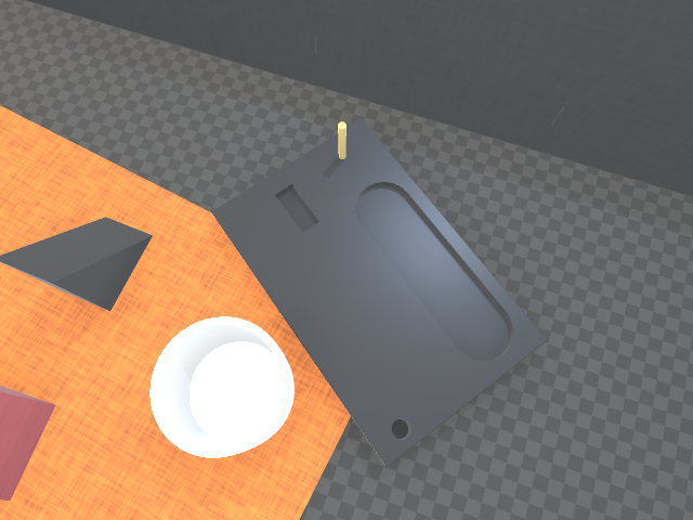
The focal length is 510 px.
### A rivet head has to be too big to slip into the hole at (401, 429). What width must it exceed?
approximately 1.3 cm

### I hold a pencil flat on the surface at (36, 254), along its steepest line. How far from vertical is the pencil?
approximately 40°

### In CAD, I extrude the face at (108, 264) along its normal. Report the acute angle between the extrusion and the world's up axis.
approximately 90°

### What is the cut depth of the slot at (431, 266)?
approximately 0.6 cm

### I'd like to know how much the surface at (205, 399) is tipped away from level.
approximately 0°

